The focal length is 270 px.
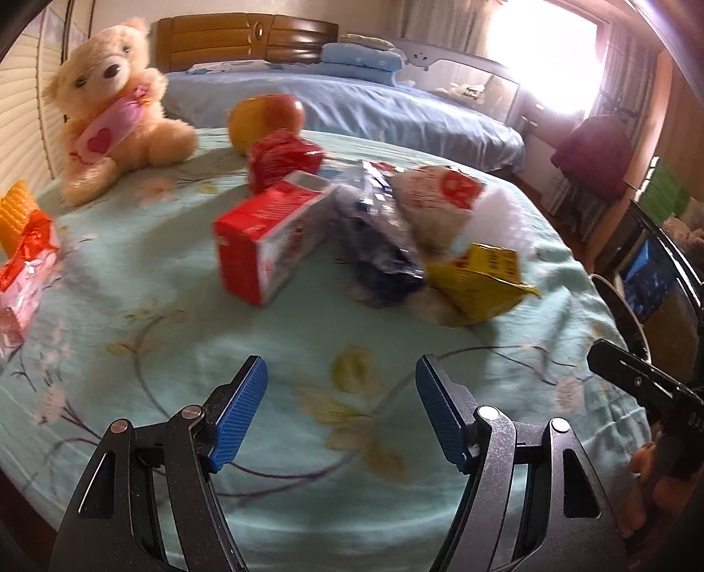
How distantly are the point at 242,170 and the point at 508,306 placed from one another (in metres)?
0.280

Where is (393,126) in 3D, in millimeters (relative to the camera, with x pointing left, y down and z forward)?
(-124, -372, 533)

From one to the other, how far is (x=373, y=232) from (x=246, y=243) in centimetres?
7.6

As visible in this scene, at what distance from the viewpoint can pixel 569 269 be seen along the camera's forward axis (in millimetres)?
239

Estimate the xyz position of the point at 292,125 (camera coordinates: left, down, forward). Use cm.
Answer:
(5.3, -18.7, 26.8)

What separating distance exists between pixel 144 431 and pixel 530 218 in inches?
18.12

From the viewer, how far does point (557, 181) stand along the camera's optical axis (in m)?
1.657

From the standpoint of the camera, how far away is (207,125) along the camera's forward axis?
1.849 ft

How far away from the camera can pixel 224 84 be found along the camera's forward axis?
1.707 ft

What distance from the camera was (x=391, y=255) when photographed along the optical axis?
15.6 cm

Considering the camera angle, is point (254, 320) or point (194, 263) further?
point (194, 263)

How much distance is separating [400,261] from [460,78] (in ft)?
7.349

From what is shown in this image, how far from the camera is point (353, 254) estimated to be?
0.602 ft

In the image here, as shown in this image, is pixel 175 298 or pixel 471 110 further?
pixel 471 110

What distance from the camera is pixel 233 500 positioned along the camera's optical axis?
81 mm

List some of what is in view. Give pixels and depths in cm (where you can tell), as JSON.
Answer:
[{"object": "mint floral bedspread", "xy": [308, 334], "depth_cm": 14.5}, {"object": "dark blue wrapper", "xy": [382, 229], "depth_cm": 16.1}, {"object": "teddy bear", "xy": [113, 110]}, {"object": "apple", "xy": [265, 118], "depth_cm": 24.8}, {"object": "yellow box", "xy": [484, 281], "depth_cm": 13.4}, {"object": "crumpled red wrapper", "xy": [282, 159], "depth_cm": 19.4}]

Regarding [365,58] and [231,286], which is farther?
[365,58]

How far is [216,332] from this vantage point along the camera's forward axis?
0.438 feet
